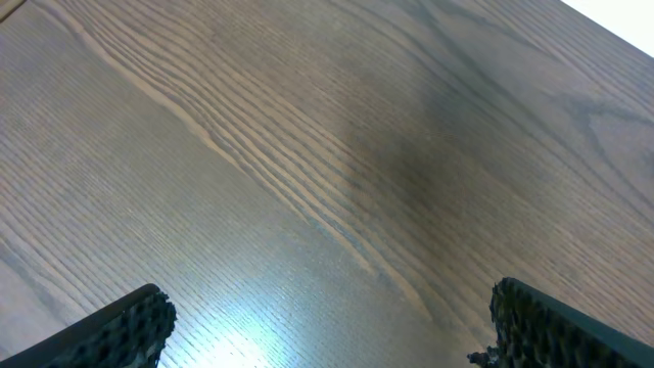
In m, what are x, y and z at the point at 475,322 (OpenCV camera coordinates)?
(0.126, 0.119, 0.285)

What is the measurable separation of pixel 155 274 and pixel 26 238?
4.80 inches

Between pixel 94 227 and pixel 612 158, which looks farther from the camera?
pixel 612 158

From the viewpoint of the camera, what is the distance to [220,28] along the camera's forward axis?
0.335 meters

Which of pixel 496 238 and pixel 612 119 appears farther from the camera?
pixel 612 119

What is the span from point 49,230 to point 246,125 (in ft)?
0.651

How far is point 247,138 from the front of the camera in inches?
12.29

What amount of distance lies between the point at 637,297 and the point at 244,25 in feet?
1.468

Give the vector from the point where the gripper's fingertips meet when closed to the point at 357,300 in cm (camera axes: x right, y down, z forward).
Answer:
(2.5, 6.6, 19.1)

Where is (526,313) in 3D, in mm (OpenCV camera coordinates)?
(46, 30, 77)

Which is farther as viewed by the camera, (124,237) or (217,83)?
(217,83)

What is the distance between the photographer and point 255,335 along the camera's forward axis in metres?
0.279

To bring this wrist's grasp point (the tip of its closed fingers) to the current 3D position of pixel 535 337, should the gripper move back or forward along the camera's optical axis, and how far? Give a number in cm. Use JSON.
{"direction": "back", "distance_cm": 2.2}

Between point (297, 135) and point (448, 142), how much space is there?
0.143 metres

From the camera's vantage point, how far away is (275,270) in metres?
0.290

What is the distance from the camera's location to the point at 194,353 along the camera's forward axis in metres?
0.275

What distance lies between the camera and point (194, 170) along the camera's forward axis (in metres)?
0.305

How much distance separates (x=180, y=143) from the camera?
1.017 feet

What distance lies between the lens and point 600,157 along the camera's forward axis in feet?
1.038

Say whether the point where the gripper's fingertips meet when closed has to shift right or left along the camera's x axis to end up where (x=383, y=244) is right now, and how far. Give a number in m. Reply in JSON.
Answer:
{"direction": "right", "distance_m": 0.049}

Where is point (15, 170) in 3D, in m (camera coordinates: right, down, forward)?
(-0.290, -0.013, 0.303)

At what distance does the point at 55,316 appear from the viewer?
0.279 m

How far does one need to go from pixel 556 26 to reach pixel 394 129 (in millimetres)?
210

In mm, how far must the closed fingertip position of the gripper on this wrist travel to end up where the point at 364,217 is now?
208

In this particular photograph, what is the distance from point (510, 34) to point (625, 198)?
19.5cm
